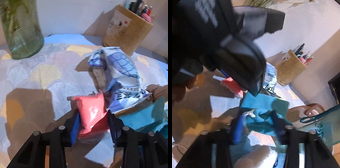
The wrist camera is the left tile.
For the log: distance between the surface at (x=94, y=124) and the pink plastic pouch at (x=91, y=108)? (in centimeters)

Straight line: 2 centimeters.

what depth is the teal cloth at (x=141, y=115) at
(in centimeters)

10 centimeters or so.

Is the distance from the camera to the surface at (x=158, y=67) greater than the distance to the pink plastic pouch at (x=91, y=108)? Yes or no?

Yes

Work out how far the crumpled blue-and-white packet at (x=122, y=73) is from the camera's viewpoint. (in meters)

0.11 meters, roughly.

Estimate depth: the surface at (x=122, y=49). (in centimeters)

That's 17 centimeters.

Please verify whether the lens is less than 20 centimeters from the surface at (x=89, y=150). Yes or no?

Yes

